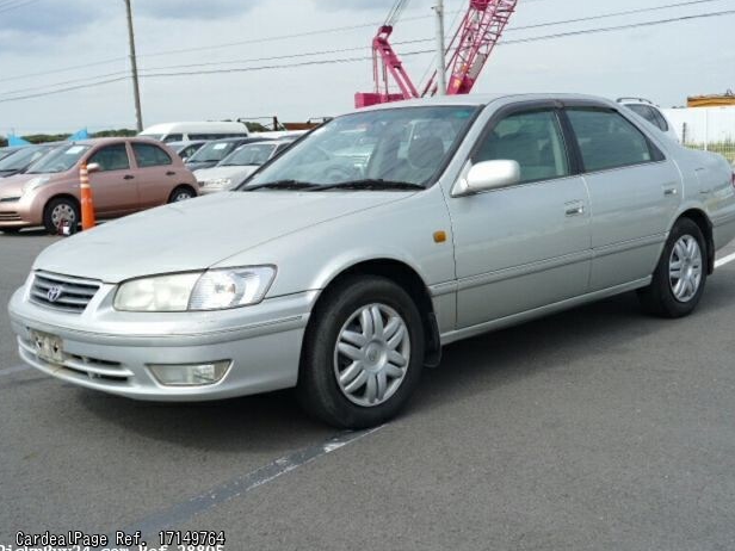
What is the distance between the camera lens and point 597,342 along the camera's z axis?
543 centimetres

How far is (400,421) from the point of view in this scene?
410cm

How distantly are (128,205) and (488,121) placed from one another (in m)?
10.3

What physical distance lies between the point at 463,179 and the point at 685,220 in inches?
88.0

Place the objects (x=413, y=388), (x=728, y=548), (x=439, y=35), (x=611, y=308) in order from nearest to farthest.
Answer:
(x=728, y=548)
(x=413, y=388)
(x=611, y=308)
(x=439, y=35)

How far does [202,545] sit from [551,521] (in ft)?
3.98

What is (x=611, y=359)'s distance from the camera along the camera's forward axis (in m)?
5.03

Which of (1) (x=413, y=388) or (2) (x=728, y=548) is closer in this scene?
(2) (x=728, y=548)

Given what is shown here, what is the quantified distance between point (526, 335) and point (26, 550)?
11.7 feet

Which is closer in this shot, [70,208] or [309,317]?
[309,317]

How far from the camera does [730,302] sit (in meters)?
6.49

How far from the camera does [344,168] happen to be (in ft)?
15.8

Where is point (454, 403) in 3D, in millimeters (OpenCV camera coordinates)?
(439, 651, 4342)

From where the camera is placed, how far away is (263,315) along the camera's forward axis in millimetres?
3585

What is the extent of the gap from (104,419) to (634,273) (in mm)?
3357

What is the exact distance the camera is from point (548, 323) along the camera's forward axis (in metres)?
6.00

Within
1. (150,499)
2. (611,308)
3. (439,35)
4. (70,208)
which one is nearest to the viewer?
(150,499)

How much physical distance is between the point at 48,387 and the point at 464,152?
105 inches

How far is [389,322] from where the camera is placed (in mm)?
4054

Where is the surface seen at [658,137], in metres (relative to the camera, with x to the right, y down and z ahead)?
(2.00, -0.95, 5.87)

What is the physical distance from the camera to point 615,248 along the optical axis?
524cm

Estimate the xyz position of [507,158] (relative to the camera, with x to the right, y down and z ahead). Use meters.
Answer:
(0.79, -0.66, 4.81)

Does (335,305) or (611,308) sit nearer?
(335,305)
